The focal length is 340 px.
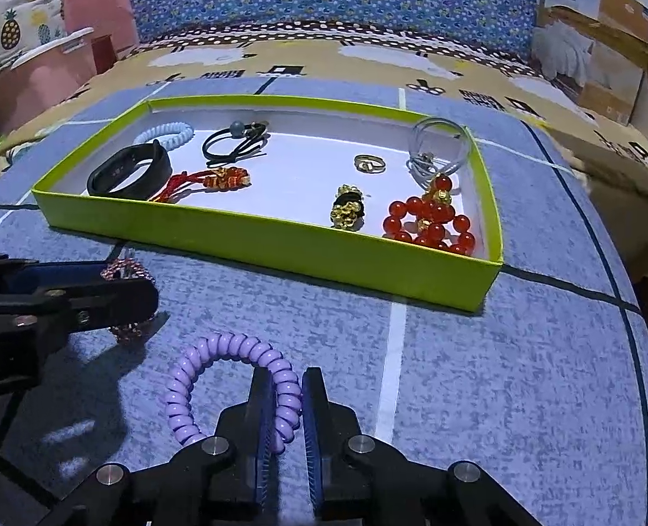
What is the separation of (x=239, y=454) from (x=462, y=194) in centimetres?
20.8

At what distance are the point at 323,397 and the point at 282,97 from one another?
0.760ft

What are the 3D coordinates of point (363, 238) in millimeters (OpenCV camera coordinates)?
(16, -10, 134)

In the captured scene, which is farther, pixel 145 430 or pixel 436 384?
pixel 436 384

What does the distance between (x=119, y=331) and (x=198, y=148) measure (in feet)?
0.56

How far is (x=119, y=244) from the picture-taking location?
0.17m

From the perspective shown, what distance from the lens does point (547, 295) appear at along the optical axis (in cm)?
16.0

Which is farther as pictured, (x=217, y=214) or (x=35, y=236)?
(x=35, y=236)

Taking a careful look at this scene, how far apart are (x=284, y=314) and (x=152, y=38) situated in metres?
1.59

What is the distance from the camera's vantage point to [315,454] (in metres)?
0.08

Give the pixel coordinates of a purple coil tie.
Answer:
[230,353]

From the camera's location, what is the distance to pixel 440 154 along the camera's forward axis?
0.25 metres

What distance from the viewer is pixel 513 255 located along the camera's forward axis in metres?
0.18

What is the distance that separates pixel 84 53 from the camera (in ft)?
2.66

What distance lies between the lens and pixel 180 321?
140 mm

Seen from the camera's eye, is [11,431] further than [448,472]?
Yes

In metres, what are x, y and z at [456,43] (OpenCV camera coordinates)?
(0.545, -0.872, 1.075)

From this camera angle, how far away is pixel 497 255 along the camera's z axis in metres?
0.14
